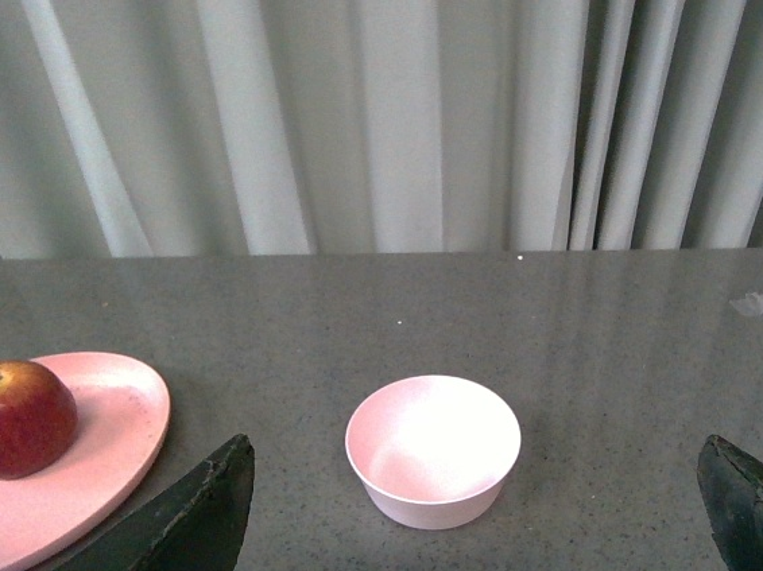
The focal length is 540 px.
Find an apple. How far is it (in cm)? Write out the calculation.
Pixel: (37, 404)
Opposite edges: (39, 364), (39, 470)
Size in pixels = 470 - 364 = 106 px
Physical size ≈ 8.0 cm
Distance = focal length · physical size / size in pixels = 540 · 8.0 / 106 = 40.8 cm
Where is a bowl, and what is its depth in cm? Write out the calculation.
Pixel: (433, 441)
Opposite edges: (390, 518), (465, 379)
Size in pixels = √((465 - 390)² + (518 - 379)²) = 158 px
Physical size ≈ 11.8 cm
Distance = focal length · physical size / size in pixels = 540 · 11.8 / 158 = 40.3 cm
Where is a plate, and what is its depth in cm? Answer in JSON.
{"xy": [51, 505], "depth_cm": 37.0}
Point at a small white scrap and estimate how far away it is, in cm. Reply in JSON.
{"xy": [756, 303], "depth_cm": 60.8}
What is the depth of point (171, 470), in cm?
40.0
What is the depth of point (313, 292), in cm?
64.8
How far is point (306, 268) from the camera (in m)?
0.714
